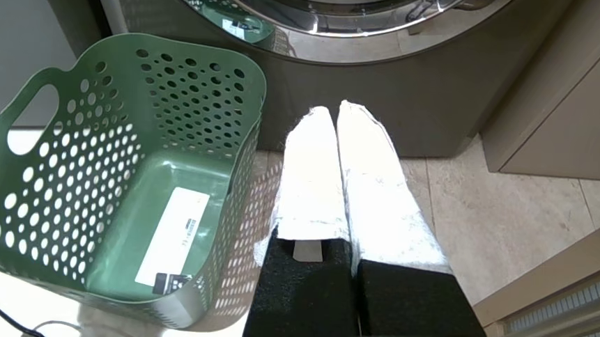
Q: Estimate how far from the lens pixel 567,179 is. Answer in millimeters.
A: 934 mm.
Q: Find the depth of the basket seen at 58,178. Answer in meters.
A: 0.635 m.
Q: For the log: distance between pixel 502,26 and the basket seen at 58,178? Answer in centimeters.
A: 65.6 cm.
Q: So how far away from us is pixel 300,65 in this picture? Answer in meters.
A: 0.674 m.
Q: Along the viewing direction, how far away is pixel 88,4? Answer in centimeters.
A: 65.9 cm.
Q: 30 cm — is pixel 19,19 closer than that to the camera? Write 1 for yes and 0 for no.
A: 0
